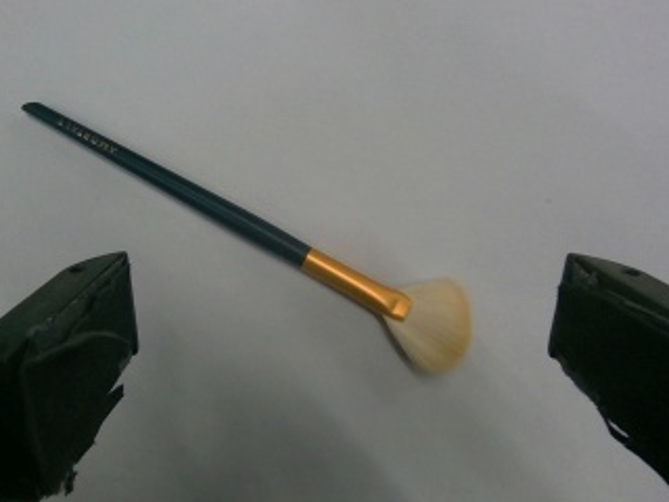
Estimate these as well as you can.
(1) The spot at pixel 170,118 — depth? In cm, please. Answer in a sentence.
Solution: The distance between the lens and the spot at pixel 170,118 is 15.2cm.
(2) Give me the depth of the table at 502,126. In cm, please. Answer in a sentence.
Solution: From the lens, the table at 502,126 is about 16.0cm away.
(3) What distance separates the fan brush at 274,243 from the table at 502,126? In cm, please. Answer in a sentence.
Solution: The 3D distance between the fan brush at 274,243 and the table at 502,126 comes to 8.8cm.
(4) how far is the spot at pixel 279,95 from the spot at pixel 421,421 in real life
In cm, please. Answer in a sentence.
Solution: The spot at pixel 421,421 and the spot at pixel 279,95 sit about 11.7cm from each other.
